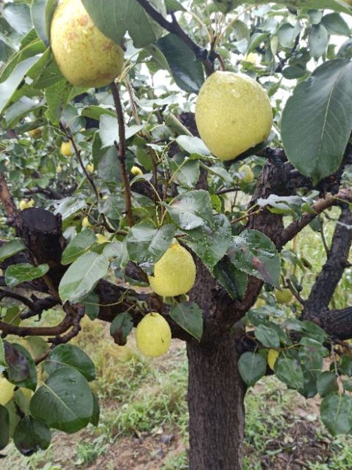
Tell me how far into the scene the green leaf seen at x=64, y=401 sits, measured from the camera. I need it in inches.
=> 28.1 inches
Tell me how far into the scene the large yellow pear seen at x=232, y=114 sits, measured from the camera. I need it in inches.
=> 21.7 inches
Is the breadth of the green leaf seen at x=64, y=401 smaller than 1.8 inches?
=> no
Please check if the large yellow pear seen at x=232, y=114's width goes beyond 7 inches.
=> no
